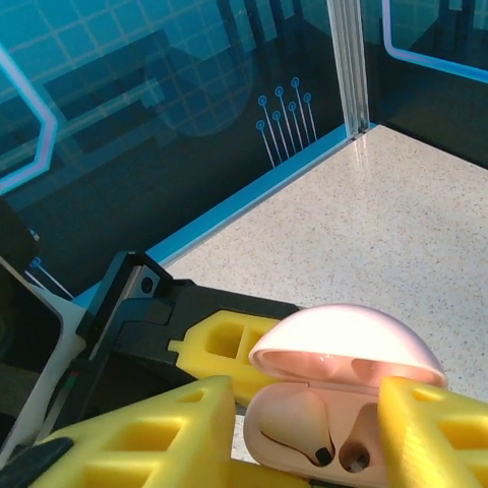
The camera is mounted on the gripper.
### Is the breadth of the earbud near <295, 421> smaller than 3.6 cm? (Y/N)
Y

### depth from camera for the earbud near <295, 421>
~9.6 cm

